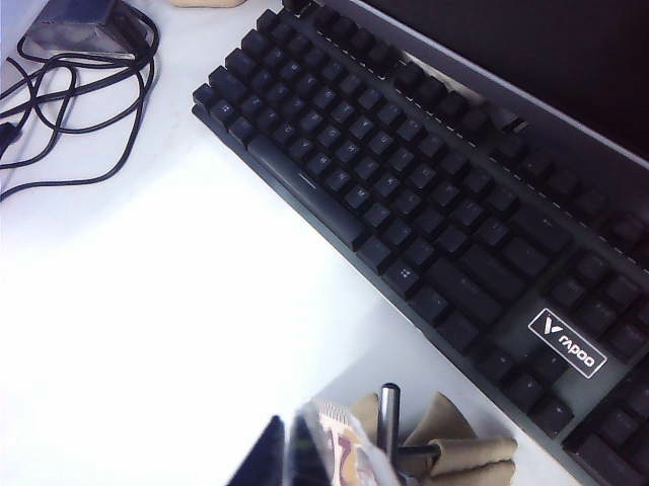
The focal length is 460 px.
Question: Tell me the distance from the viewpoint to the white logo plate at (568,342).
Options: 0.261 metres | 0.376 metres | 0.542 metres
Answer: 0.261 metres

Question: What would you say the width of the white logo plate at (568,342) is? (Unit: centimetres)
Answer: 1.6 centimetres

